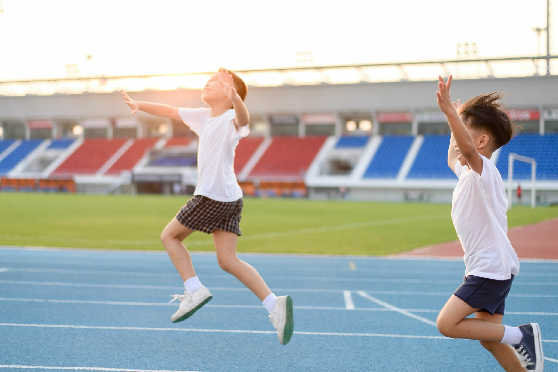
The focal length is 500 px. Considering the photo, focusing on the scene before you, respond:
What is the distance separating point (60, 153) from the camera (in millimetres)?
50094

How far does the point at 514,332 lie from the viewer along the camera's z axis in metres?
2.72

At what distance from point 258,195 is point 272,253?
29.7 m

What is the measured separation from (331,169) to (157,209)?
22837 millimetres

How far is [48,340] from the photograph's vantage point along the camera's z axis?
3986 millimetres

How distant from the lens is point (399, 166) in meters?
39.8

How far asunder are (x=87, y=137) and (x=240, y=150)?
1889 cm

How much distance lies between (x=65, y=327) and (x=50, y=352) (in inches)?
30.6

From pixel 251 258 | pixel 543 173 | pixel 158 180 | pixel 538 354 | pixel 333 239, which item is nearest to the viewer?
pixel 538 354

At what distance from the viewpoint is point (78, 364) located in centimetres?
339

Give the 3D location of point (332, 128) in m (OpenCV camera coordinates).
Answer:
(5.02, -5.47, 47.09)

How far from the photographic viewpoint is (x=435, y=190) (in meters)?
37.0

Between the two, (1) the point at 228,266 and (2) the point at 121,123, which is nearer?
(1) the point at 228,266

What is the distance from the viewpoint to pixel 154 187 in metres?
45.3

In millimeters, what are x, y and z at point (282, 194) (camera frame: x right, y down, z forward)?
(316, 698, 40000)

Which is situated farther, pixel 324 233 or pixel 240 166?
pixel 240 166

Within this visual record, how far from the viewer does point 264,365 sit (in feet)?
11.5

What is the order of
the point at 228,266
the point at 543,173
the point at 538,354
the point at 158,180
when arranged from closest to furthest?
the point at 538,354
the point at 228,266
the point at 543,173
the point at 158,180

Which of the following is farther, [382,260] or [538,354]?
[382,260]

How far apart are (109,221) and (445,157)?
2755 centimetres

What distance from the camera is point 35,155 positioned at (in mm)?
50031

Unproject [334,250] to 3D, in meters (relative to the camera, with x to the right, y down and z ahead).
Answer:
(1.25, 1.44, 11.20)

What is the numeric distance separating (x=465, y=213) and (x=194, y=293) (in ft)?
6.13
